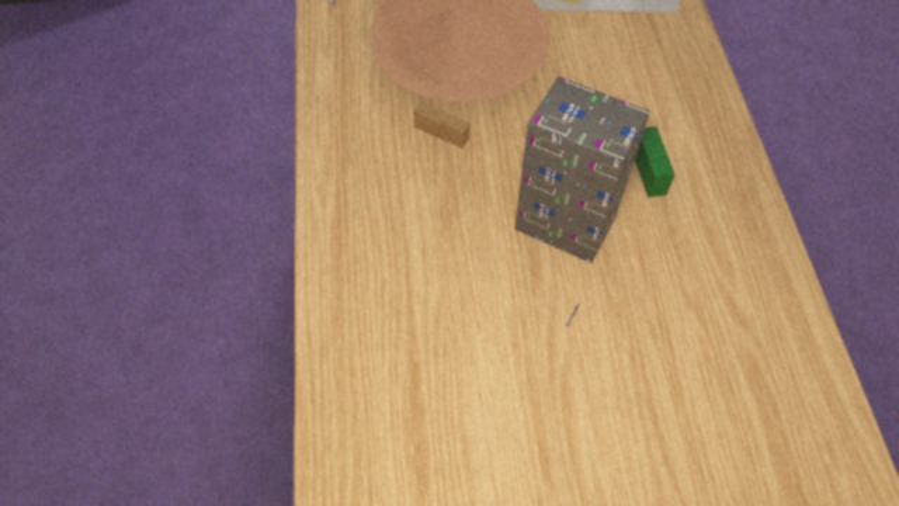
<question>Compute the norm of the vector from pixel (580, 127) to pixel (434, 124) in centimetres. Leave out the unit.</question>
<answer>24.6</answer>
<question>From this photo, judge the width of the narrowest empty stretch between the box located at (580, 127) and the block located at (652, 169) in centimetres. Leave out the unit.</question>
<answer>4.8</answer>
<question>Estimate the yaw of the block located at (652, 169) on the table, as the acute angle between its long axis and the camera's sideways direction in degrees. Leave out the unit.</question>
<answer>81</answer>
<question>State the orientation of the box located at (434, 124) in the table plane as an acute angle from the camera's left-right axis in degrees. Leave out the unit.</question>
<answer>30</answer>
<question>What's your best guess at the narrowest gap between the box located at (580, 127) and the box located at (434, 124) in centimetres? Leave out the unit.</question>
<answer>10.3</answer>
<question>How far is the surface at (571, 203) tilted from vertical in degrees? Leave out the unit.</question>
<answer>0</answer>
